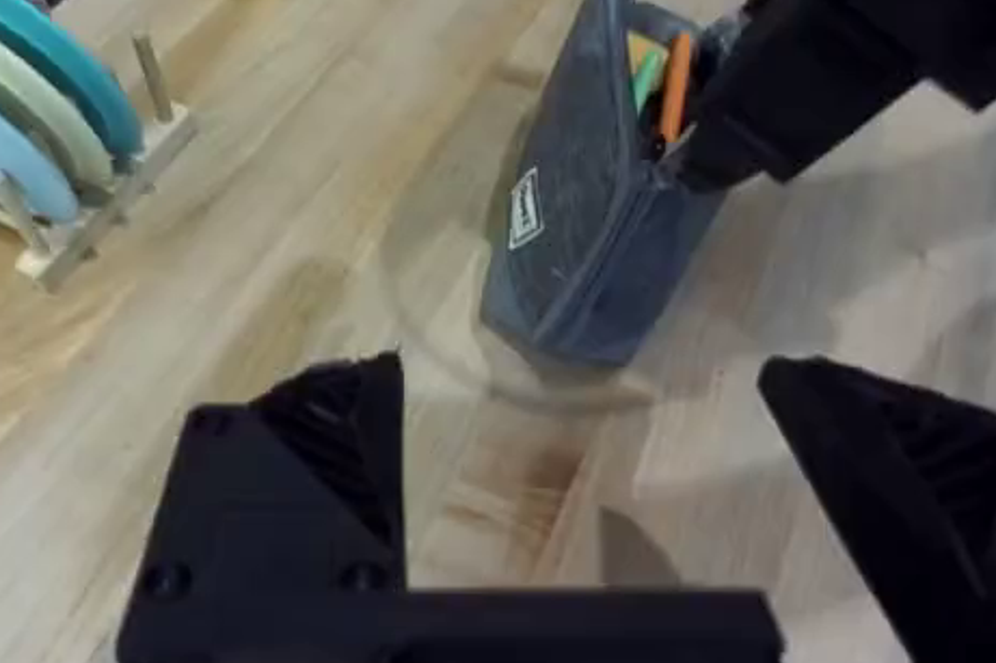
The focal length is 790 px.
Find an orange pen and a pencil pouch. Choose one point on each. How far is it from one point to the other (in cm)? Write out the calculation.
Orange pen: at (679, 61), depth ≈ 42.2 cm
Pencil pouch: at (608, 223), depth ≈ 31.8 cm
Gap in the image plane ≈ 11.9 cm
Depth gap = 42.2 - 31.8 = 10.4 cm
Total distance = √(gap in the image plane² + depth gap²) = √(11.9² + 10.4²) = 15.8 cm
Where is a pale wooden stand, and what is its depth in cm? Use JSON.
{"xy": [59, 242], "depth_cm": 38.2}
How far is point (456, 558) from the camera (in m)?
0.325
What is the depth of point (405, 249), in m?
0.409
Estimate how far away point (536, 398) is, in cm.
36.6
